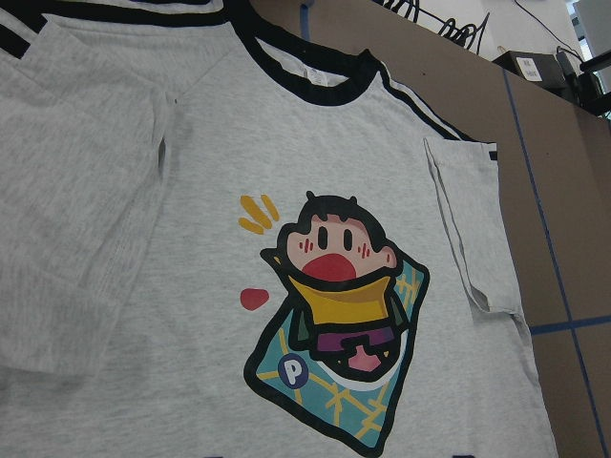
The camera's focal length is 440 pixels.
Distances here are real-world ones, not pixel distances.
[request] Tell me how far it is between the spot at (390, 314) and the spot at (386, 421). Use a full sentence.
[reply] The actual distance between the spot at (390, 314) and the spot at (386, 421) is close to 3.5 inches.
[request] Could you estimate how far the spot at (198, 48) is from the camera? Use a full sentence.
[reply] In this image, the depth of the spot at (198, 48) is roughly 13.9 inches.
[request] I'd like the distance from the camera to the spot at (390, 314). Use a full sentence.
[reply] The distance between the camera and the spot at (390, 314) comes out to 15.6 inches.
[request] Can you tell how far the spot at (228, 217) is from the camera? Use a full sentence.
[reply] The scene depth at the spot at (228, 217) is 12.8 inches.
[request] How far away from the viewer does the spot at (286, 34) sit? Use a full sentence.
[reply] The camera is separated from the spot at (286, 34) by 16.5 inches.
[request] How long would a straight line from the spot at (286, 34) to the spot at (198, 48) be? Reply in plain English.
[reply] Straight-line distance, the spot at (286, 34) to the spot at (198, 48): 4.0 inches.
